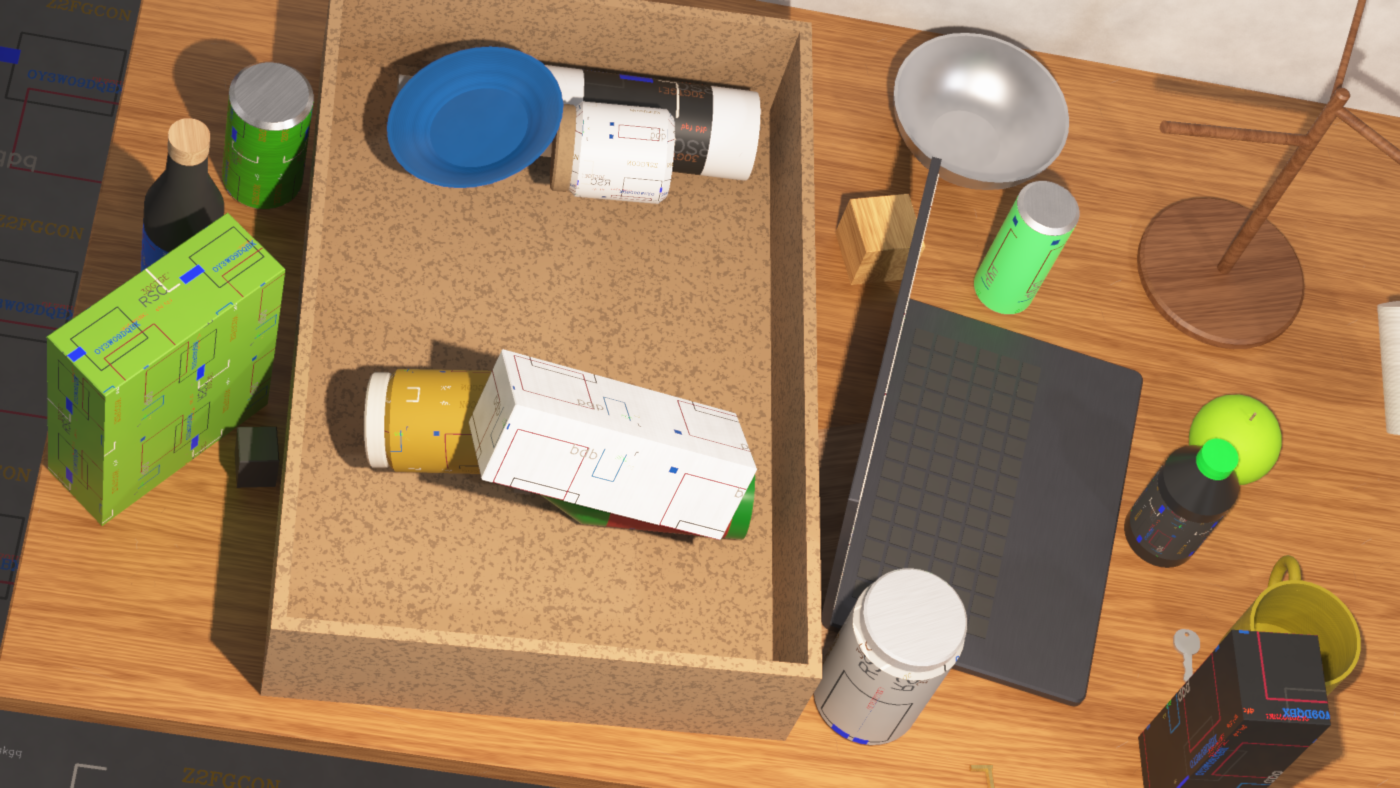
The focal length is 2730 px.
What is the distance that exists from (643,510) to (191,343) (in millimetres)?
350

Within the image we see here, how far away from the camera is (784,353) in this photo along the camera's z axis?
2206 mm

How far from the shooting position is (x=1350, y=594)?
2263mm

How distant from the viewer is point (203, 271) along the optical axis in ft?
6.435

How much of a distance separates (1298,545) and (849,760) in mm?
451

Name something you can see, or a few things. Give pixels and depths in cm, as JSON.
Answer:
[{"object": "jar", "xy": [613, 152], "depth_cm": 219.2}, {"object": "can", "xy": [1026, 247], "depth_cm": 224.2}]

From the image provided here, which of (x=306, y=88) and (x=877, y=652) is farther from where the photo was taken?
(x=306, y=88)

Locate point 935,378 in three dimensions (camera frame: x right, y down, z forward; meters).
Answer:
(0.196, -0.013, 2.269)

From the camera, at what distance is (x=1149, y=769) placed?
6.974 ft

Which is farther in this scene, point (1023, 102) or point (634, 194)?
point (1023, 102)

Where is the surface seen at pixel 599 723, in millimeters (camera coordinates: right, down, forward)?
(-76, 250, 2068)

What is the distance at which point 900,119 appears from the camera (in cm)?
234.3

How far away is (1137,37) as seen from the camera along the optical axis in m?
2.457

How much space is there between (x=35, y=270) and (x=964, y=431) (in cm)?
132.2

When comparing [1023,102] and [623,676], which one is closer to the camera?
[623,676]

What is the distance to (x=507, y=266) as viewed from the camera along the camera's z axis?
7.391 ft

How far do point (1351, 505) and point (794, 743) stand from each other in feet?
1.808

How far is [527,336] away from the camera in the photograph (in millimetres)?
2223
